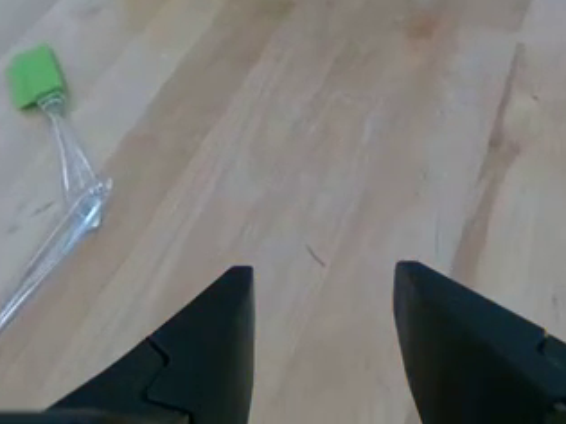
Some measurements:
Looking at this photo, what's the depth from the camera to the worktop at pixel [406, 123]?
29.6 centimeters

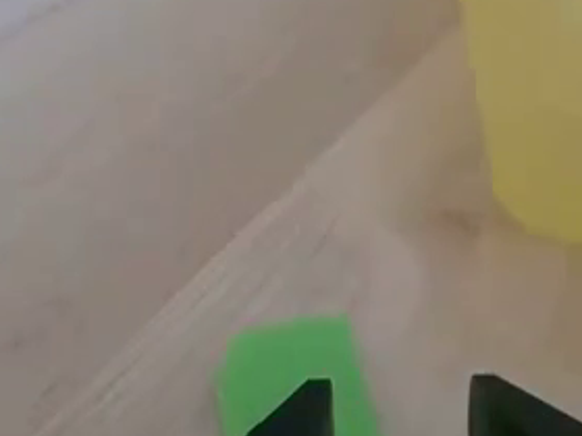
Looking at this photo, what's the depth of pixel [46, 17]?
21.5 centimeters

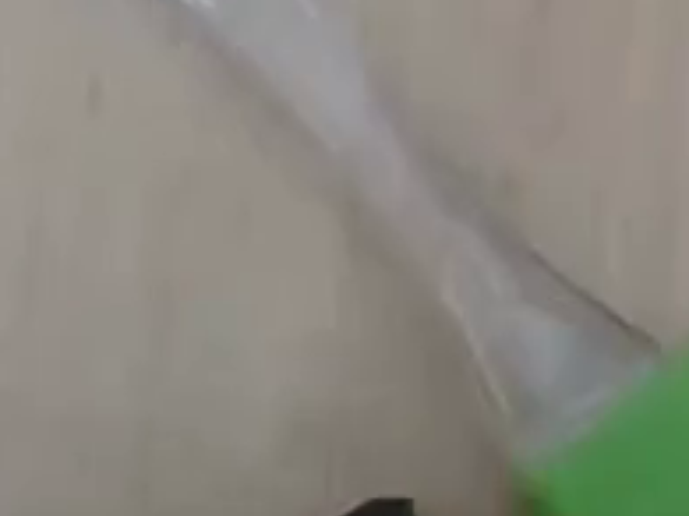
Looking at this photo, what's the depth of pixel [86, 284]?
9.9 centimeters

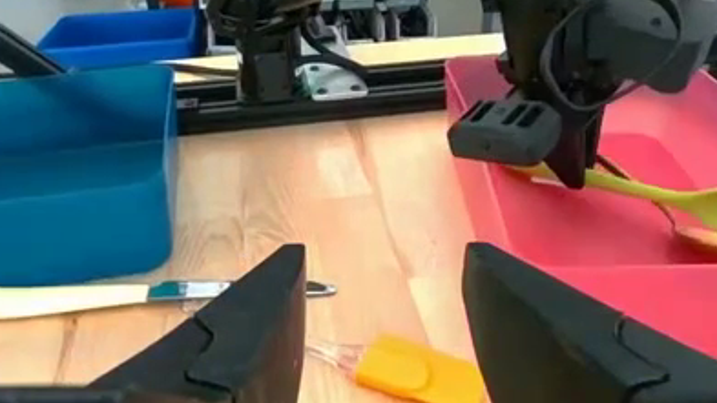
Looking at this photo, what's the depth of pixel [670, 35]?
30.3 centimeters

